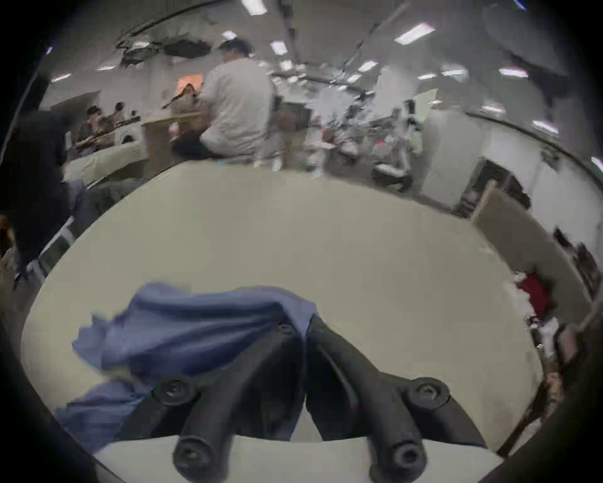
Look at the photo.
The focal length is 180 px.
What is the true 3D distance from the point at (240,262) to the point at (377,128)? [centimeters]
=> 334 centimeters
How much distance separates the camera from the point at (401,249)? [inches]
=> 19 inches
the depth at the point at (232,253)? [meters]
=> 0.36 meters
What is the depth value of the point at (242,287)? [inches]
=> 12 inches
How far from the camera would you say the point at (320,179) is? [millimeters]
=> 828 millimeters
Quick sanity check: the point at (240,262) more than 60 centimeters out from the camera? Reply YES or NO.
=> NO
